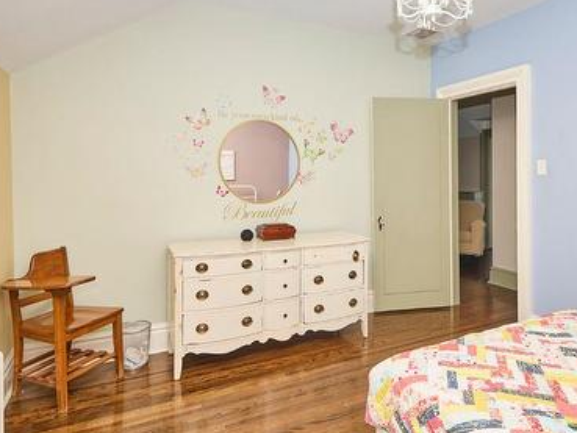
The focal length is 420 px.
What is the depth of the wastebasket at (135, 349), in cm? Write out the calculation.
Endpoints: (135, 320), (135, 371)
Actual size ≈ 34.5 cm
Size in the image = 371 − 320 = 51 px
Distance = focal length × actual size ÷ size in the image = 420 × 34.5 ÷ 51 = 284.1 cm
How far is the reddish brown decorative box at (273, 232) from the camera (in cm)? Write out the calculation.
Endpoints: (256, 233), (296, 230)
Actual size ≈ 32.0 cm
Size in the image = √((296 − 256)² + (233 − 230)²) = 40 px
Distance = focal length × actual size ÷ size in the image = 420 × 32.0 ÷ 40 = 336.0 cm
